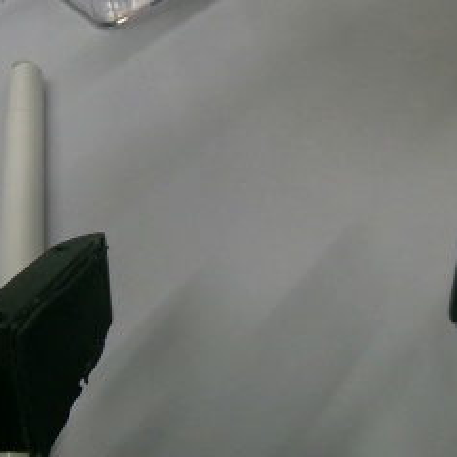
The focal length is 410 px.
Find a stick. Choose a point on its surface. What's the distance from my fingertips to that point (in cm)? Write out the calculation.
Where the fingertips would meet: at (276, 252), depth: about 11.2 cm
Stick: at (19, 172), depth: about 14.0 cm
Forward = object depth - fingertip depth = 14.0 - 11.2 = 2.8 cm
Right of the fingertips: about -8.5 cm
Down from the fingertips: about -2.6 cm
Distance = sqrt(forward^2 + right^2 + down^2) = sqrt(2.8^2 + (-8.5)^2 + (-2.6)^2) = 9.3 cm
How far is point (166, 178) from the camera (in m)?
0.149
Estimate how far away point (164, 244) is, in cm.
13.6
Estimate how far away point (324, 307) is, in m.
0.126
